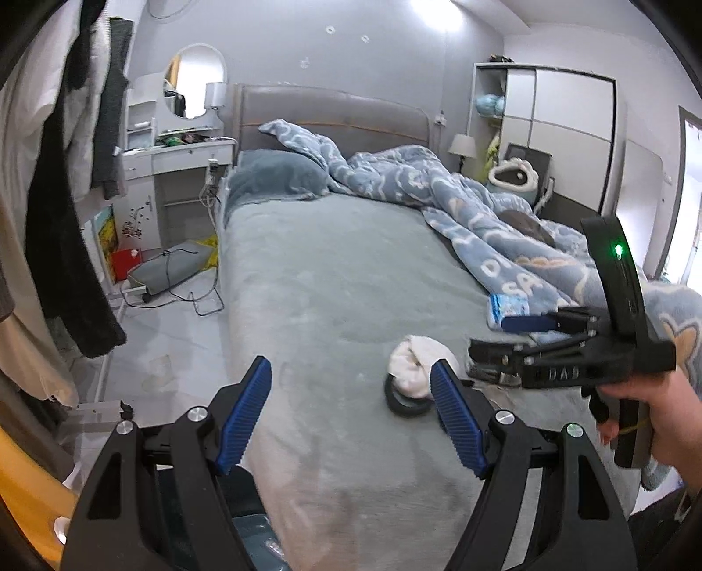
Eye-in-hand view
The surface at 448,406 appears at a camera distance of 3.6 in.
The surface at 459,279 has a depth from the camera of 18.7 in.
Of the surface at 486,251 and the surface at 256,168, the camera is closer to the surface at 486,251.
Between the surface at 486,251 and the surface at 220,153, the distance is 55.2 in.
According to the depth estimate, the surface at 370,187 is 39.7 in from the camera.
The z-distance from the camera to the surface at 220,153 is 48.2 in.
